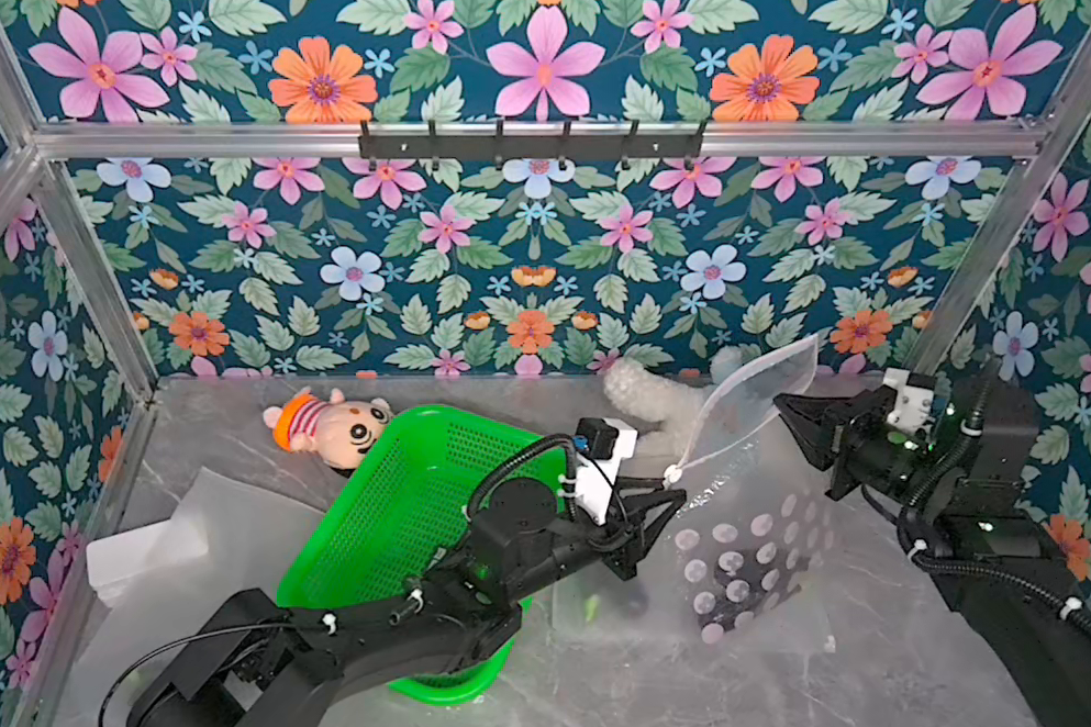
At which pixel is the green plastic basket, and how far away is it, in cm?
(401, 501), 106.0 cm
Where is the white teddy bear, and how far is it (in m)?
(646, 401), 1.069 m
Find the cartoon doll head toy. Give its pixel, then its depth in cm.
(345, 434), 105.7 cm
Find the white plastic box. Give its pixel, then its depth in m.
(111, 562), 0.969 m
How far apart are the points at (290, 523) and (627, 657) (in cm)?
45.9
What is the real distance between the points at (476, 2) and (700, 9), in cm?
23.6
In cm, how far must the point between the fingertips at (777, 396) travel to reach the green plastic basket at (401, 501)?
49.5
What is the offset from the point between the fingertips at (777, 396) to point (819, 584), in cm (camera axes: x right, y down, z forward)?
11.5, 21.4, 17.9
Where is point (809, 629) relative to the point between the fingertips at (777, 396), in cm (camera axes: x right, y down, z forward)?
10.3, 26.9, 18.0
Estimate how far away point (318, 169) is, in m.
1.00
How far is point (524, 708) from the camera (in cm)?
91.1
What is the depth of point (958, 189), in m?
1.02
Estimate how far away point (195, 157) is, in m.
0.98
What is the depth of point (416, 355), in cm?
122.1
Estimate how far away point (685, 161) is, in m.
0.94
